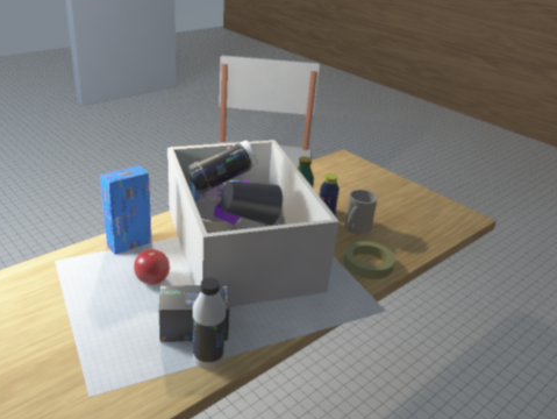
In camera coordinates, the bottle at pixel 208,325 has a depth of 0.89m.
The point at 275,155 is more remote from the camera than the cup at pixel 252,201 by 0.21m.
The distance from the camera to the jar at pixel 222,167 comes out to 1.18m.
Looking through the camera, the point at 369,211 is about 1.31m away.
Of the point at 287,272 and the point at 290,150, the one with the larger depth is the point at 290,150.
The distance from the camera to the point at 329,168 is 1.64m.
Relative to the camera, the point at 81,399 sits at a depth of 0.86m.
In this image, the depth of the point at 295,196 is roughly 1.23m.
